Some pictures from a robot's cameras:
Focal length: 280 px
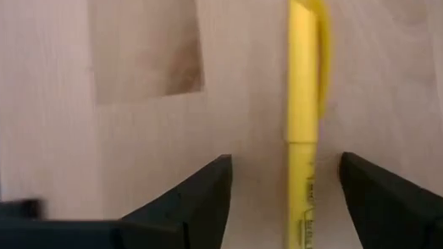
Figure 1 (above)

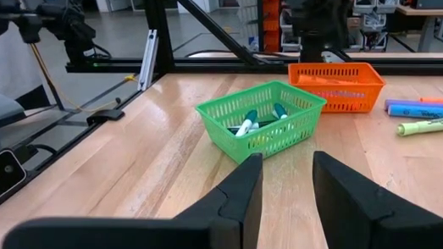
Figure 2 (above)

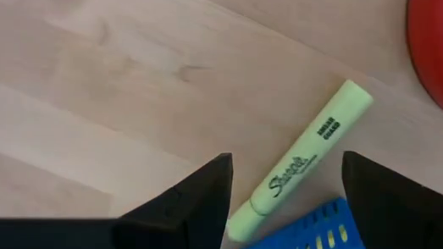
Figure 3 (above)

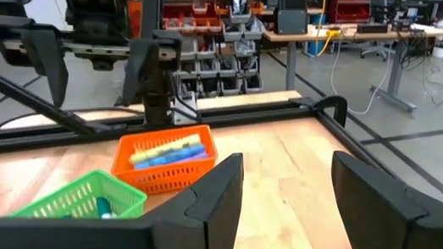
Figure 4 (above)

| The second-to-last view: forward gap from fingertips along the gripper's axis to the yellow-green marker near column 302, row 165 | 1.4 in |
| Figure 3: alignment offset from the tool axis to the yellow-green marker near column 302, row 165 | 0.5 in to the right / 0.8 in down |
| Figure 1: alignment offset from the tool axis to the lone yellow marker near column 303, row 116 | 0.2 in to the right / 0.8 in up |
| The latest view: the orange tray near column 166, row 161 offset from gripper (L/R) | 6.1 in to the left |
